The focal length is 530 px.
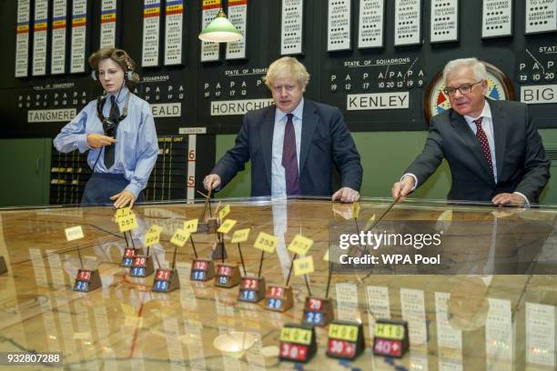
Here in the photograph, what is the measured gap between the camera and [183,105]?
383 cm

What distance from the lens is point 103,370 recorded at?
60 cm

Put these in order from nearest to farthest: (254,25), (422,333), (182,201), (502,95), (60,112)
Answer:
1. (422,333)
2. (182,201)
3. (502,95)
4. (254,25)
5. (60,112)

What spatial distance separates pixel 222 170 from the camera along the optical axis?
2.54 m

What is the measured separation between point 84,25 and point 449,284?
3996 millimetres

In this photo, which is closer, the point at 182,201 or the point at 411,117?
the point at 182,201

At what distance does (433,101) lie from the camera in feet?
9.93

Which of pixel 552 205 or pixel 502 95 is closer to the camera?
pixel 552 205

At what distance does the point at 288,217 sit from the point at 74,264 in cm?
76

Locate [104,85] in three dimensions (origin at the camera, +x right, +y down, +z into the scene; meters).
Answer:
(-0.75, -0.43, 2.27)

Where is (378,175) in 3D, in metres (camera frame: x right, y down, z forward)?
(0.60, -0.06, 3.21)

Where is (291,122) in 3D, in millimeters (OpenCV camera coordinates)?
(64, -305, 2555)

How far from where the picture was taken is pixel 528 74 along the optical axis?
284 cm

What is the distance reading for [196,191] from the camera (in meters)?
3.76

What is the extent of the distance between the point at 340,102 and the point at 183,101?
119 cm

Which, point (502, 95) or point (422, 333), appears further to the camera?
point (502, 95)

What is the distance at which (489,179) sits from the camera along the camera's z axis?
7.22ft

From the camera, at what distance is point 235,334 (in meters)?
0.71

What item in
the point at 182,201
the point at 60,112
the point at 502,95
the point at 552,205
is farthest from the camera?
the point at 60,112

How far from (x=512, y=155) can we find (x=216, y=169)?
1313 mm

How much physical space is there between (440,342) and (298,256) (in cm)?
49

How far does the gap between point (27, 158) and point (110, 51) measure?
8.57ft

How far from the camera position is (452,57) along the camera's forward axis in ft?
9.89
